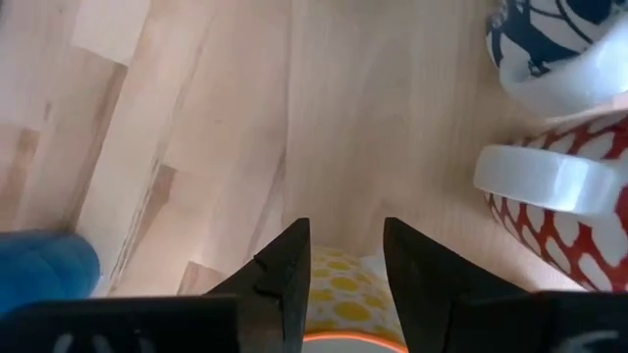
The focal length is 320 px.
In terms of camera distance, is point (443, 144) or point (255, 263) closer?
point (255, 263)

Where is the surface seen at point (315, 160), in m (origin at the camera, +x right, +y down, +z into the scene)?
(-0.002, -0.010, 0.191)

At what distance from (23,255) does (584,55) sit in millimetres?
285

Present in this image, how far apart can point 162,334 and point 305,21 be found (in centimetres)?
18.1

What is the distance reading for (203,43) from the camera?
0.739ft

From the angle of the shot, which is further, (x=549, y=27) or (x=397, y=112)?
(x=397, y=112)

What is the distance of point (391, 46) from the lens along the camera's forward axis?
18.4cm

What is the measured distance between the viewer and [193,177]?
0.24 meters

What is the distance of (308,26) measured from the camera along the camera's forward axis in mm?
182

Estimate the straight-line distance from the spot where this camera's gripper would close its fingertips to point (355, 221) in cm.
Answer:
8.9

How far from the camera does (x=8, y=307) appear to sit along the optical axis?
0.535 ft

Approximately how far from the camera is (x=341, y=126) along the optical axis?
0.19 m

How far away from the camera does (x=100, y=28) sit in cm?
22.2

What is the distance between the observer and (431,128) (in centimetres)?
19.0

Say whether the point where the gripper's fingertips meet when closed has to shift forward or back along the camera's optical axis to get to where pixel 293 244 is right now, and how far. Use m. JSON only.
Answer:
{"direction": "back", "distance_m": 0.027}

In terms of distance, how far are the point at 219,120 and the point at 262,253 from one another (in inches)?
6.96

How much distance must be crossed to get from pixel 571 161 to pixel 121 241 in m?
0.28

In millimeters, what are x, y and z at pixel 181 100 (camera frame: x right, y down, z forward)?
(-100, -56, 230)

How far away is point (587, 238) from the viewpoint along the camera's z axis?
11.1 cm

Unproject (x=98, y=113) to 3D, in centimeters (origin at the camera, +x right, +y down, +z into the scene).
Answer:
(-16.0, -4.7, 22.9)

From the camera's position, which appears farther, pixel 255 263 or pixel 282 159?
pixel 282 159

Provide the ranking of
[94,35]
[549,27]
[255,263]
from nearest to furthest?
1. [255,263]
2. [549,27]
3. [94,35]

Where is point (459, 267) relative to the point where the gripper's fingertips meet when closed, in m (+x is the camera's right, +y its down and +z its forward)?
(0.021, 0.001, -0.038)

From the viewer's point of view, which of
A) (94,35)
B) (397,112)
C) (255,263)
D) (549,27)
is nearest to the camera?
(255,263)

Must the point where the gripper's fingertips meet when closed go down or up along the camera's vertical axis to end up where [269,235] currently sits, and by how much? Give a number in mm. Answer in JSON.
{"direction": "down", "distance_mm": 26}

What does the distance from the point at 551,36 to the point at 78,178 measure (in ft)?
0.98

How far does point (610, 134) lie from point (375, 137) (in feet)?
0.35
